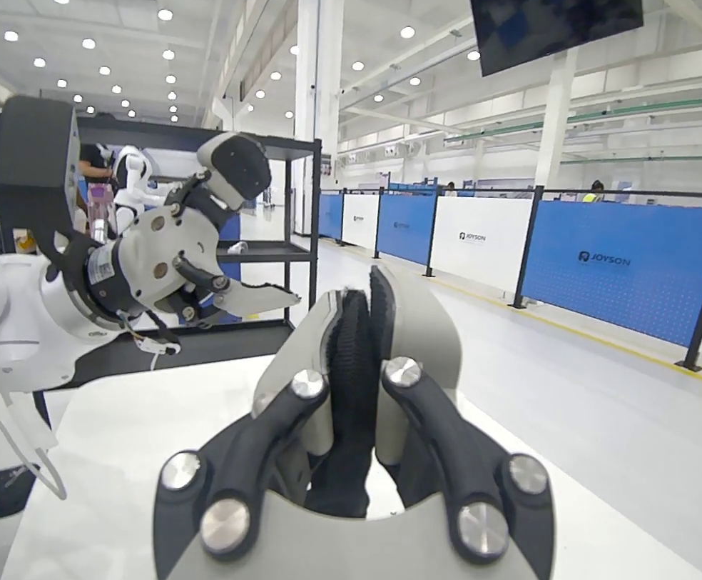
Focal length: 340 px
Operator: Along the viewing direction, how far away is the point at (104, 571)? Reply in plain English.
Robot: The scene depth at the point at (104, 571) is 0.3 m.
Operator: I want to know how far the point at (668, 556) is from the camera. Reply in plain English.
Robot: The distance between the lens and the point at (668, 556) is 0.3 m.
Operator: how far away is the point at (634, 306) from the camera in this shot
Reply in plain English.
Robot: The distance from the camera to the point at (634, 306) is 2.4 m.
